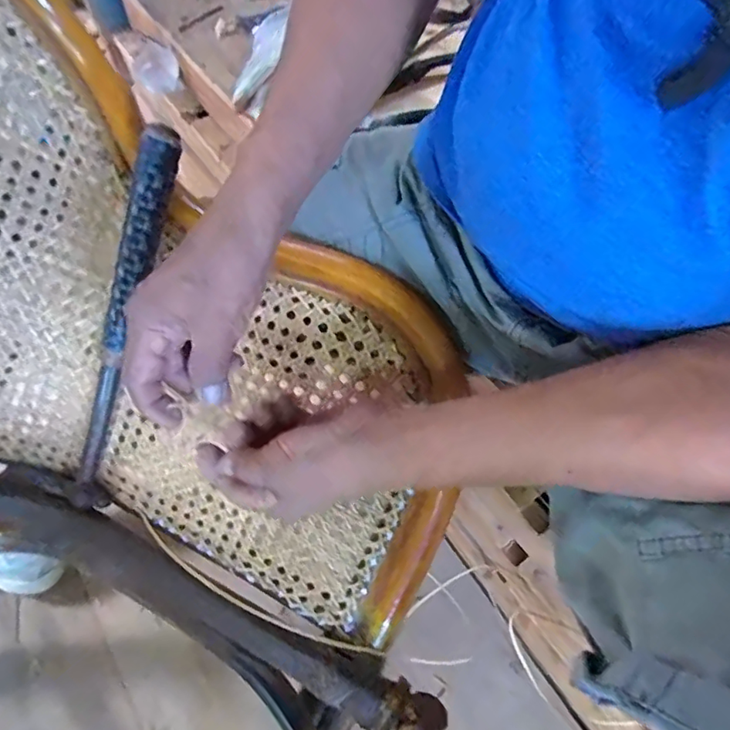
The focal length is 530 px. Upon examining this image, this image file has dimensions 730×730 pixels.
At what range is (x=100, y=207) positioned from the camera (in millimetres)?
439

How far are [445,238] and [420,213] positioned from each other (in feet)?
0.105

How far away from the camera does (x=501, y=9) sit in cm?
28.0

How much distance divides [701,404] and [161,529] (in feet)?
1.322

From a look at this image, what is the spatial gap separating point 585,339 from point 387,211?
0.166 metres

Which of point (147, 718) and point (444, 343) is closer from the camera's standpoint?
point (444, 343)

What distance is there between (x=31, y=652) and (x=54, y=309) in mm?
427

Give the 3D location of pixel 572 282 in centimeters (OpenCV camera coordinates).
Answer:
(11.0, -4.4, 28.2)

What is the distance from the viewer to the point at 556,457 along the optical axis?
269 millimetres

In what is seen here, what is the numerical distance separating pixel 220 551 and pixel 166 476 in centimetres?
7.6

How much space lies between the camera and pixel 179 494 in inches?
17.33

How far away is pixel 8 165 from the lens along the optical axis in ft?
1.310

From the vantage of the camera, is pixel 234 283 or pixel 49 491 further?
pixel 49 491

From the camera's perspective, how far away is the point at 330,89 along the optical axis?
0.304 meters

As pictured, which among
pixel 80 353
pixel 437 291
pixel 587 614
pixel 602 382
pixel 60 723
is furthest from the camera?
pixel 60 723

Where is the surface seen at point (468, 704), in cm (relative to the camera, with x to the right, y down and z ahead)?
(11.4, 37.5, 59.0)

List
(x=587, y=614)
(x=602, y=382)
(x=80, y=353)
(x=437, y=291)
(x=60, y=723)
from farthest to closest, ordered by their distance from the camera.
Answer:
(x=60, y=723), (x=80, y=353), (x=437, y=291), (x=587, y=614), (x=602, y=382)

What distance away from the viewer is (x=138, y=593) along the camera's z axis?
0.433m

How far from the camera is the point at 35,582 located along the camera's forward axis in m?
0.603

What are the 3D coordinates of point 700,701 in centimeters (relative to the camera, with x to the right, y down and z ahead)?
(13.3, 13.4, 21.2)

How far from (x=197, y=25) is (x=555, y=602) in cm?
76.4

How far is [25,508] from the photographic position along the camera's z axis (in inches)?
17.36
